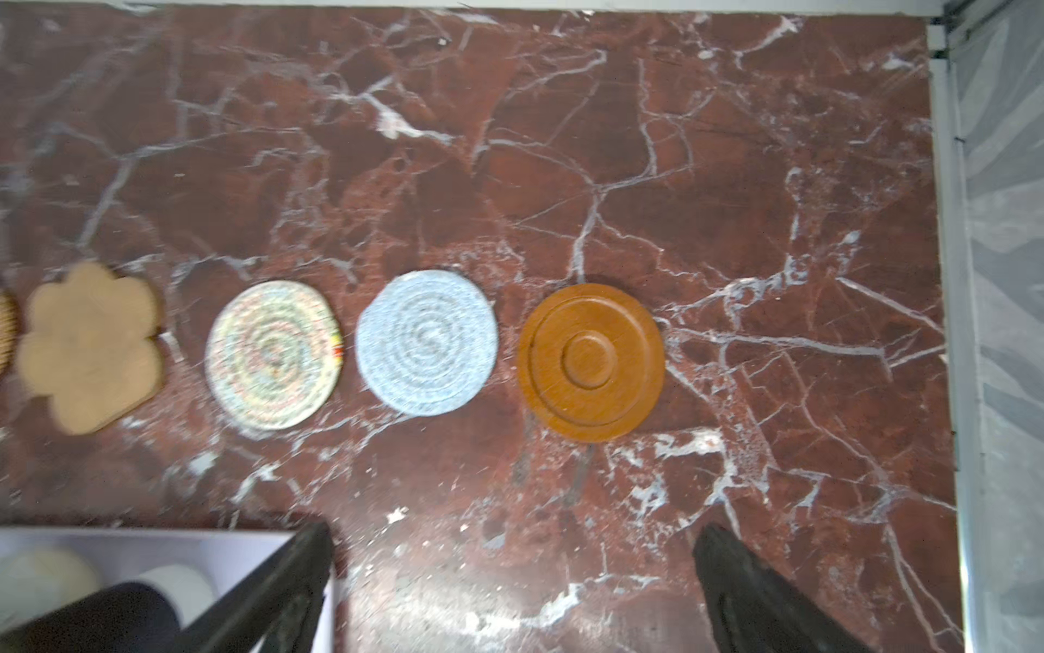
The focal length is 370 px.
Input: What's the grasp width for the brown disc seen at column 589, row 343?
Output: 10.7 centimeters
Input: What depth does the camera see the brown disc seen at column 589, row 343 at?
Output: 27.7 centimeters
